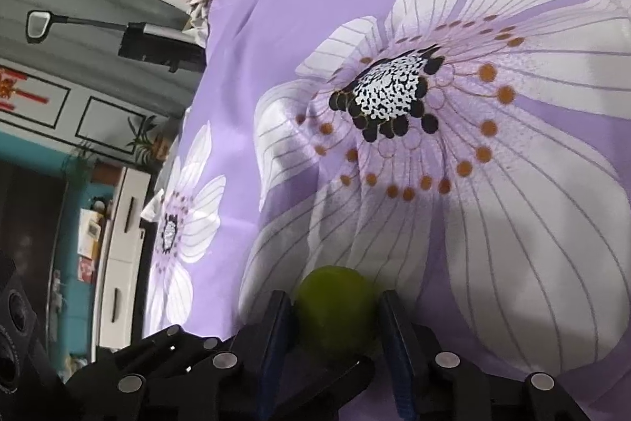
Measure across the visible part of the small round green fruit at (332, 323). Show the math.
Actual size ≈ 3.5 cm
Opposite edges: (328, 359), (340, 266)
Apparent size = √((340 − 328)² + (359 − 266)²) = 94 px
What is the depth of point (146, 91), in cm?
181.7
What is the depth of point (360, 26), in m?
0.180
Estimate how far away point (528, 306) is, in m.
0.087
